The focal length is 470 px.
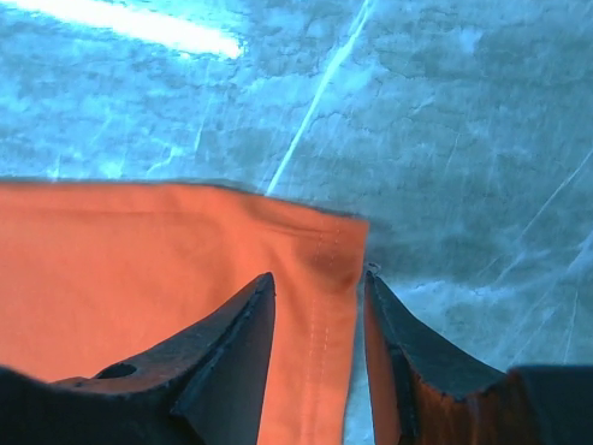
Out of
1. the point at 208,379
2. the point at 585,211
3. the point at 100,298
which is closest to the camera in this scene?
the point at 208,379

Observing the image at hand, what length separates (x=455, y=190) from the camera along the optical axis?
0.172 m

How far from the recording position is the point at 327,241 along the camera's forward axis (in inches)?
7.20

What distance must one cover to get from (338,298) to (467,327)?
0.055m

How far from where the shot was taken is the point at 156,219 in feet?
0.613

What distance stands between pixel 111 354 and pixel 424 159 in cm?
15.3

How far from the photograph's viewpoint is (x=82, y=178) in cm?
18.5

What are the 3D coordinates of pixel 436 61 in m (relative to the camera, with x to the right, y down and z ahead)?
(0.048, -0.055, 0.159)

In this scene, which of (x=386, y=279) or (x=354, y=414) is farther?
(x=354, y=414)

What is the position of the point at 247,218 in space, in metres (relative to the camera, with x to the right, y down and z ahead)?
(-0.019, -0.002, 0.183)

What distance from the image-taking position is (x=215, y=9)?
161 millimetres

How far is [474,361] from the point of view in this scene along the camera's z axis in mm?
80

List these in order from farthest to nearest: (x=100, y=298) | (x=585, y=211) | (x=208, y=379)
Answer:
(x=100, y=298)
(x=585, y=211)
(x=208, y=379)

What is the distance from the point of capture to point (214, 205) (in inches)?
7.20

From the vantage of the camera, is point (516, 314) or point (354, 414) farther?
point (354, 414)

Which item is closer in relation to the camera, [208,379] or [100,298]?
[208,379]

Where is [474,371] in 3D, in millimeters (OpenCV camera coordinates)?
(28, 24, 73)

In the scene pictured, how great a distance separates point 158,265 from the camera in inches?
7.58

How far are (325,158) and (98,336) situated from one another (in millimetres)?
122

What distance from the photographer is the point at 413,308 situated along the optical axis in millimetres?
189

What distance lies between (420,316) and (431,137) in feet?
0.239

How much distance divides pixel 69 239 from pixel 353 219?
112 millimetres

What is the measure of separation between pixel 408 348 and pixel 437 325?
112mm
